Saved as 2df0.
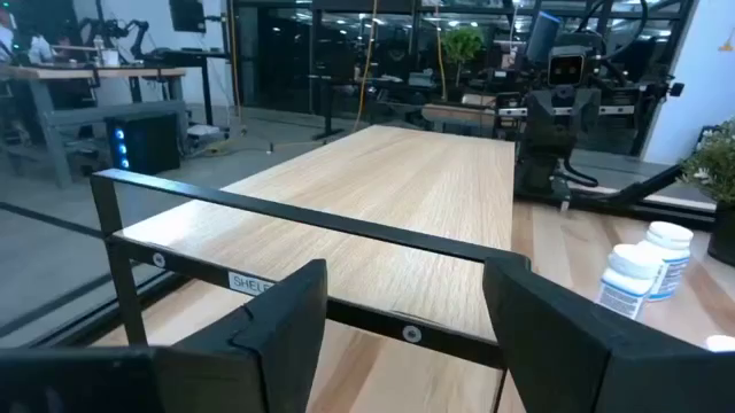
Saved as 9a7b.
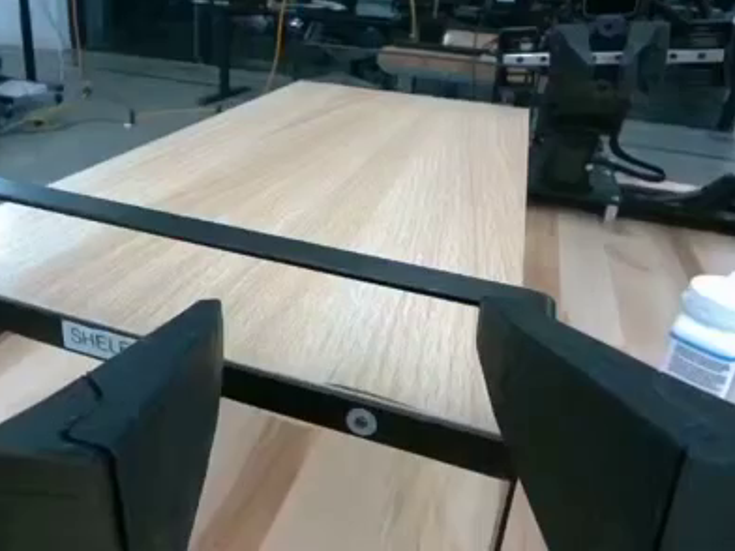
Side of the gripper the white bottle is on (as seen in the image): right
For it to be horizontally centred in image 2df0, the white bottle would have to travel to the left.
